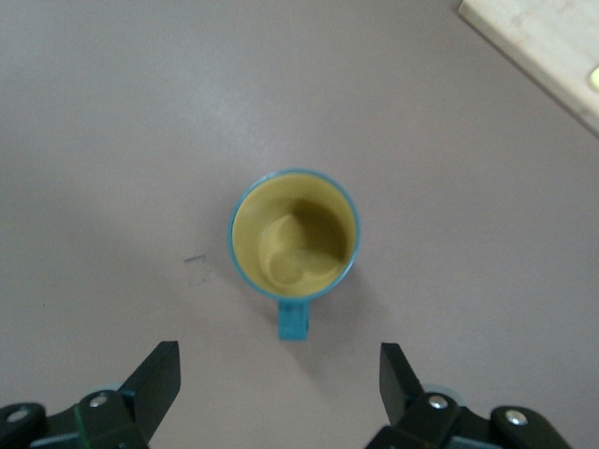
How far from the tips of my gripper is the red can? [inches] Not found
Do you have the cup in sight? Yes
